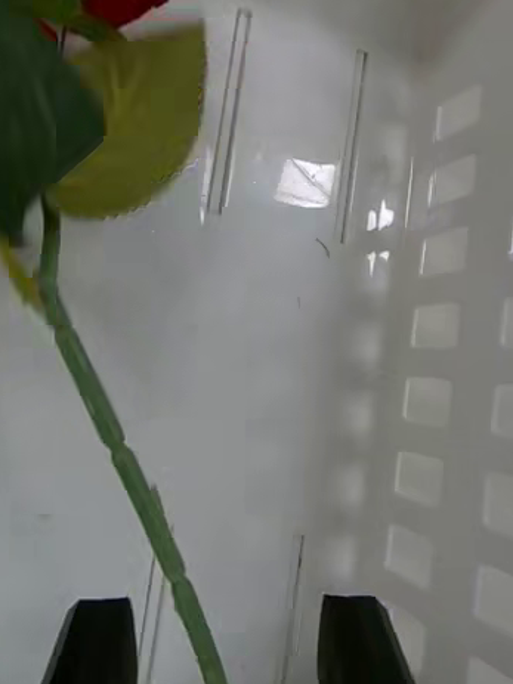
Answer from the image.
Operator: Report the depth value at point column 342, row 30. Tell me briefly.
Robot: Close to 22.0 centimetres.
Operator: Quick one: depth of point column 155, row 407? Tell me briefly.
Robot: Looks like 19.0 centimetres.
Operator: ok so point column 83, row 399 and point column 433, row 127, which one is further away from the camera in this shot
Answer in a sentence.
Robot: Point column 433, row 127 is farther.
Operator: need distance point column 512, row 288 to point column 83, row 399
Tell me briefly.
Robot: roughly 13.4 centimetres
Operator: How far from the camera would you say point column 507, row 262 is? Answer in a sentence.
Robot: Point column 507, row 262 sits about 17.9 centimetres away.
Operator: How far does point column 450, row 668 lie from the point of view of this shot? Tell me briefly.
Robot: Depth: 17.3 centimetres.
Operator: Give the depth of point column 512, row 288 relative to the camera. Tell me briefly.
Robot: Estimated at 17.6 centimetres.
